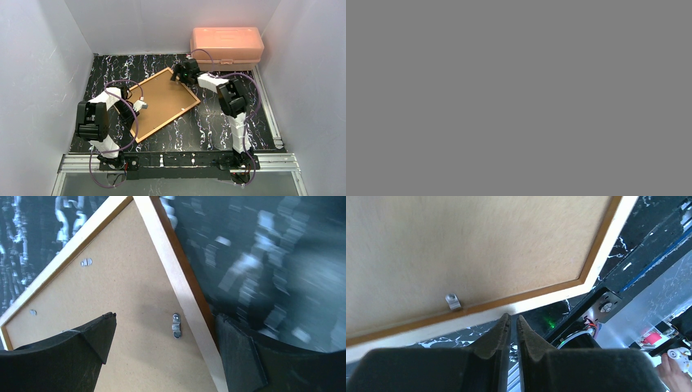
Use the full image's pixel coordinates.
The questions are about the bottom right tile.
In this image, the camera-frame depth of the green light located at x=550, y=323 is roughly 10 inches.
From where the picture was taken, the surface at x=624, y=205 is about 5 inches away.
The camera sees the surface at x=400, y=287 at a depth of 4 inches.
